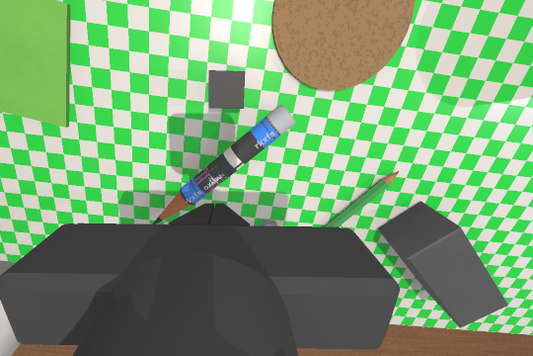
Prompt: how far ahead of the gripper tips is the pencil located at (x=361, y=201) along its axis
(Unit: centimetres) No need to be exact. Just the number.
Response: 4

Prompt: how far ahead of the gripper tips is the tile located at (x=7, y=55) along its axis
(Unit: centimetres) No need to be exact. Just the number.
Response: 3

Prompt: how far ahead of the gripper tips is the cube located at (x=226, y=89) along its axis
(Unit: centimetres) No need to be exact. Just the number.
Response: 2

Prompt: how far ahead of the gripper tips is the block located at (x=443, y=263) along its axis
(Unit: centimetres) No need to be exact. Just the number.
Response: 1

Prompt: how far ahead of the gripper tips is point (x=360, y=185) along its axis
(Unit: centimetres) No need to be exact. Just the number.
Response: 5

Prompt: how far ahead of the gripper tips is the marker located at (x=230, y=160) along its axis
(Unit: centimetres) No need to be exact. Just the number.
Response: 3

